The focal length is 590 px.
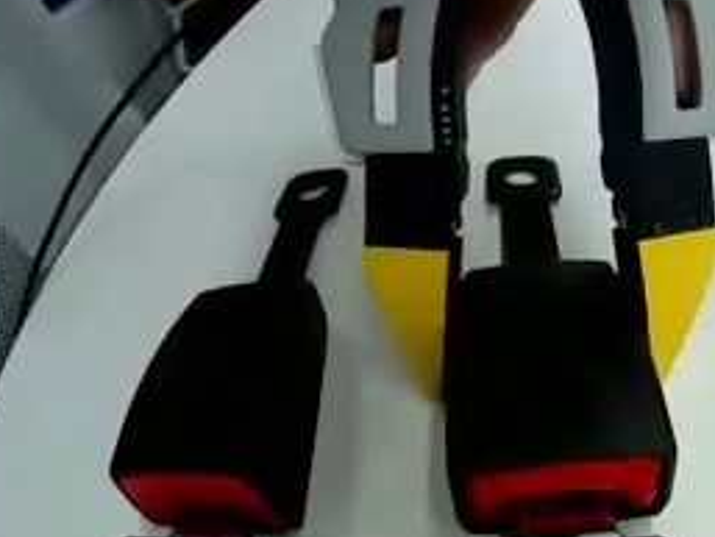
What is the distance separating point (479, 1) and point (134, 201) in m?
0.229

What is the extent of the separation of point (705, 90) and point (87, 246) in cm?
28.3

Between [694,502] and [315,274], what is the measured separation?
0.496ft

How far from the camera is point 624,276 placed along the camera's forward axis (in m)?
0.140

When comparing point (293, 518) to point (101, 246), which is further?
point (101, 246)

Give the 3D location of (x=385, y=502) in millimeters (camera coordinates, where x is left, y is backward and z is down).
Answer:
(-6, -150, 62)

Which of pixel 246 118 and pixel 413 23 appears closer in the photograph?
pixel 413 23

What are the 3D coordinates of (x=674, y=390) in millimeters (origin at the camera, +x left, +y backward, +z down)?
(-92, -152, 34)

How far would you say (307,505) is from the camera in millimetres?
155

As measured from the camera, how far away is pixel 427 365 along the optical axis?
6.06 inches

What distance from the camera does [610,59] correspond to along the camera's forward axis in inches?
4.85

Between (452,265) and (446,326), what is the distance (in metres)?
0.015

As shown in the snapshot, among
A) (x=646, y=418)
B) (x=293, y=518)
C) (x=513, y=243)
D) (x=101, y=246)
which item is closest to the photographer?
(x=646, y=418)

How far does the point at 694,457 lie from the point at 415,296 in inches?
3.46

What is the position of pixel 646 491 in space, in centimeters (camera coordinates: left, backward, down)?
(-6.2, -11.1, 4.8)

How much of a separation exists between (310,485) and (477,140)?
178mm

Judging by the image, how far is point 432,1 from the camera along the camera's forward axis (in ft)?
0.386

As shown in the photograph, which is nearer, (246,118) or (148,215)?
(148,215)

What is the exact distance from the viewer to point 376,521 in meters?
0.146

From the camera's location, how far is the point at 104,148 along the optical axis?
34.6cm

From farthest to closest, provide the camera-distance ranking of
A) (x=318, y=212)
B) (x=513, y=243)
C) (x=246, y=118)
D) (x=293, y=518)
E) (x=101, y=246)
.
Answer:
1. (x=246, y=118)
2. (x=101, y=246)
3. (x=318, y=212)
4. (x=513, y=243)
5. (x=293, y=518)

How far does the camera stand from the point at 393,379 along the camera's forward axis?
179 millimetres

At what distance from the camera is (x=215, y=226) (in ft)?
0.876
